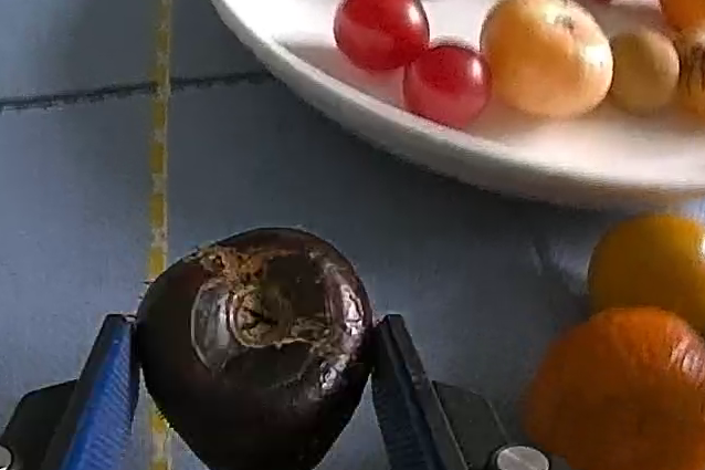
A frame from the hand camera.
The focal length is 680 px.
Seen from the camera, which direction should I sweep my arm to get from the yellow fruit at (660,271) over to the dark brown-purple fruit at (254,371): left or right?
Left.

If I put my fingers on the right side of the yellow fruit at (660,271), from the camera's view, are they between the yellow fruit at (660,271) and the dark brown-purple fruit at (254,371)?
No.

